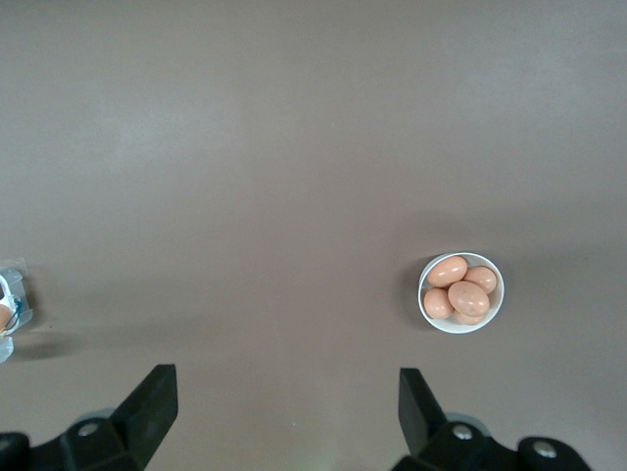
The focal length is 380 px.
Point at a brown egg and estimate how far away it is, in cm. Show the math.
Location: (468, 299)
Edge pixels: (454, 284), (483, 314)
Size in pixels = √((483 - 454)² + (314 - 284)²) = 42 px
True size ≈ 5.2 cm
Distance = focal length · true size / size in pixels = 380 · 5.2 / 42 = 47.0 cm
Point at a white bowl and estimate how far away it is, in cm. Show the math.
Location: (449, 324)
Edge pixels: (418, 292), (504, 292)
Size in pixels = 504 - 418 = 86 px
True size ≈ 11.7 cm
Distance = focal length · true size / size in pixels = 380 · 11.7 / 86 = 51.7 cm
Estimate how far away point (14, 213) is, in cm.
57.2
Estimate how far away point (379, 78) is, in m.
0.52
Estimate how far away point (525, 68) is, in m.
0.51
